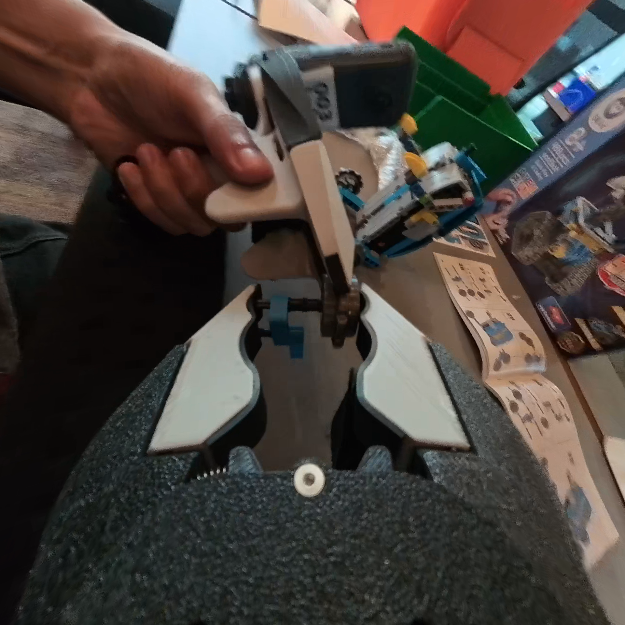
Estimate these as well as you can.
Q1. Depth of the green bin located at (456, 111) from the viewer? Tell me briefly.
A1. Somewhere near 37.9 cm.

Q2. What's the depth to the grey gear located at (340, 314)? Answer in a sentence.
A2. The depth is 11.4 cm.

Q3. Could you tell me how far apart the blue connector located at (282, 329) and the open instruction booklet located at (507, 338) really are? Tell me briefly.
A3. About 33.7 cm apart.

